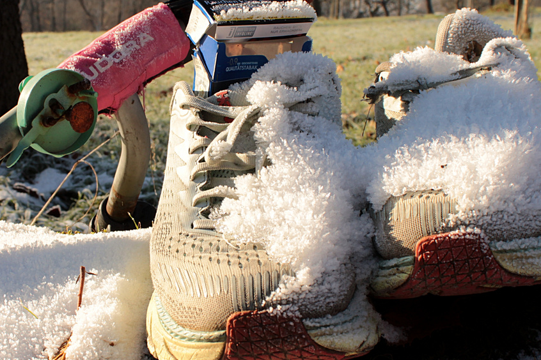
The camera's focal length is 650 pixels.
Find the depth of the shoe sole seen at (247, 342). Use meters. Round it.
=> 0.30 m.
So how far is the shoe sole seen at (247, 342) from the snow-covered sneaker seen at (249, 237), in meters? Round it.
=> 0.06 m.
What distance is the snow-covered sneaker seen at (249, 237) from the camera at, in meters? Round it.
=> 0.33 m.
